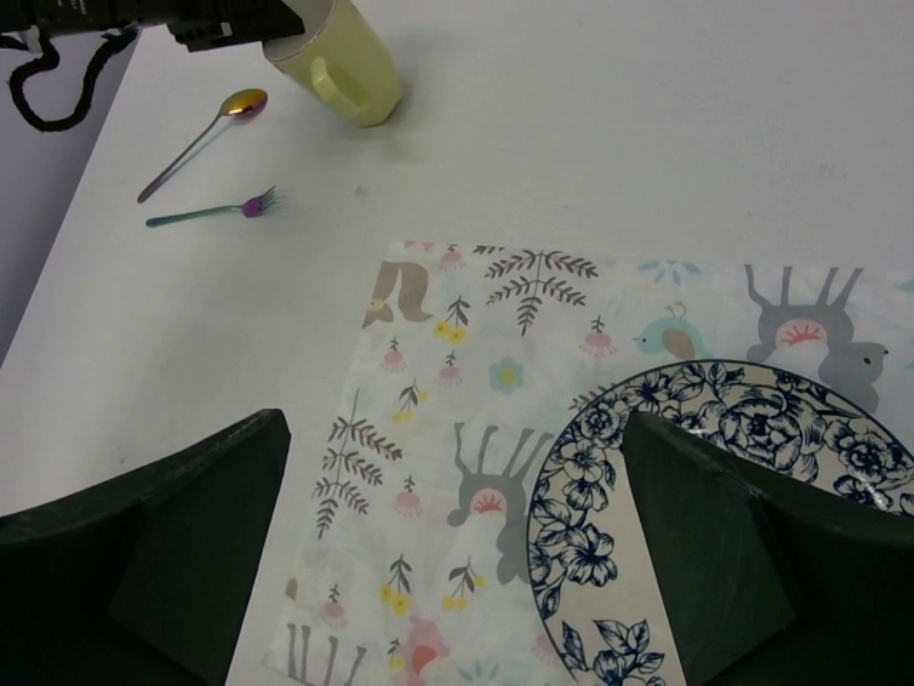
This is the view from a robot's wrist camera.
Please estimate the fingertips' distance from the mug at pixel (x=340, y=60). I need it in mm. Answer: 405 millimetres
